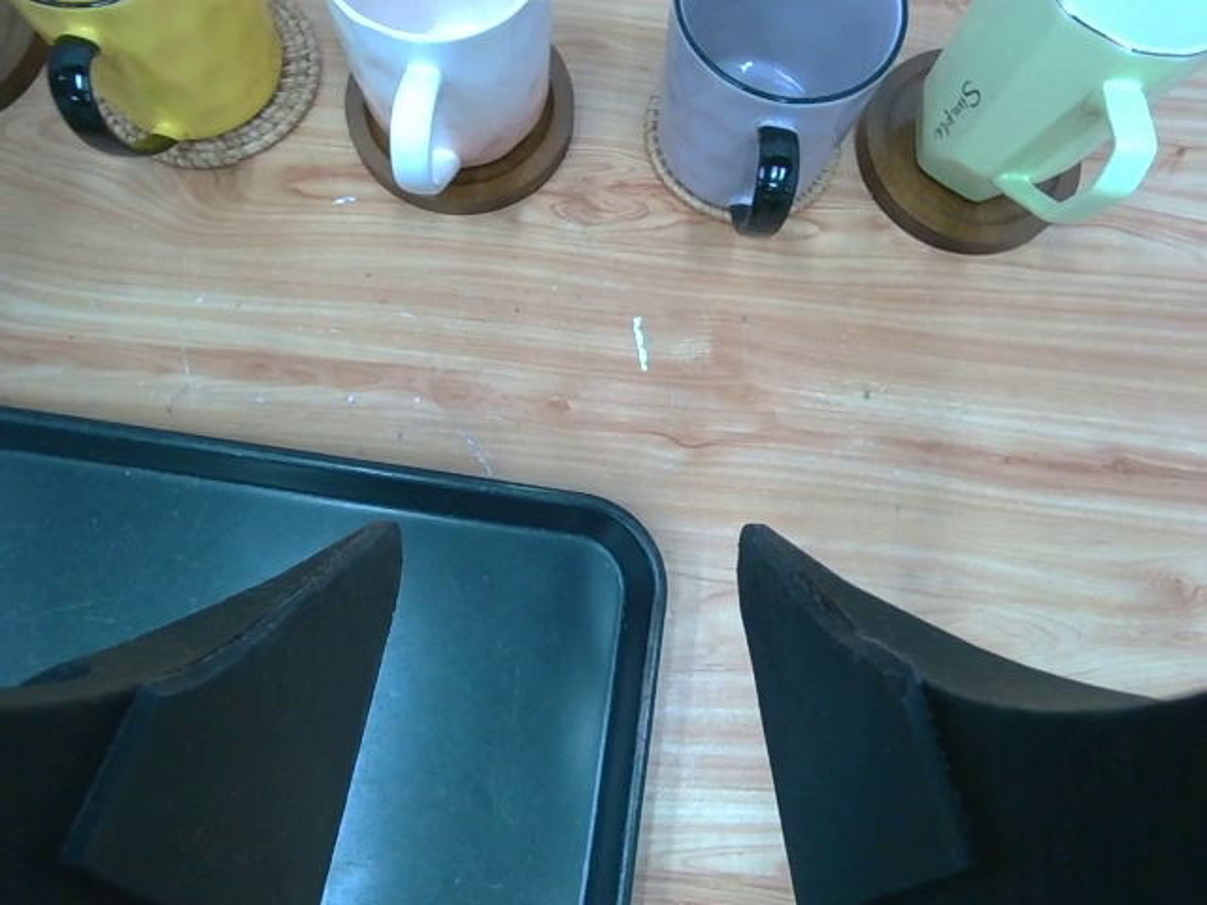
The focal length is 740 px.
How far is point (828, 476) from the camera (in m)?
0.331
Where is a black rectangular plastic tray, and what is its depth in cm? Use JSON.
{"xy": [500, 768], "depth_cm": 29.6}
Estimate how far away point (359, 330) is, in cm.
33.3
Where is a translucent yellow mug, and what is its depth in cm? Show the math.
Pixel: (185, 66)
Edges: (49, 77), (278, 77)
Size in pixels = 278 - 49 = 229 px
True size ≈ 9.8 cm
Distance = focal length · true size / size in pixels = 740 · 9.8 / 229 = 31.7 cm
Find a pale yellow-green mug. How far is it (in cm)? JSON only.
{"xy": [1038, 83], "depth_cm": 27.0}
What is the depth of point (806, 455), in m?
0.332
